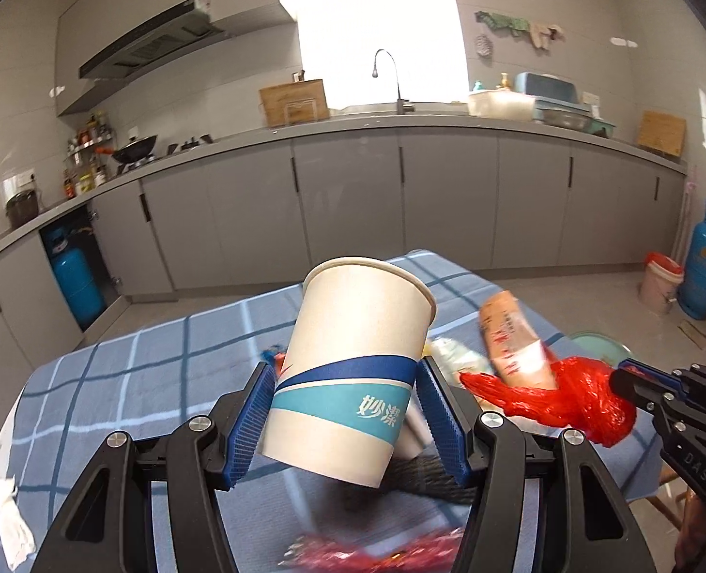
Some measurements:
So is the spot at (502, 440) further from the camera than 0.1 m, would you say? Nope.
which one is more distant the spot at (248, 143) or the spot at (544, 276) The spot at (544, 276).
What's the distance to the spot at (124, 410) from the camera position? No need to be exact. 0.28 m.
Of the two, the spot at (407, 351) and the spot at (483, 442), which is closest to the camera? The spot at (483, 442).
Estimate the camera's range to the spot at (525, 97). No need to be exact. 0.94 m.
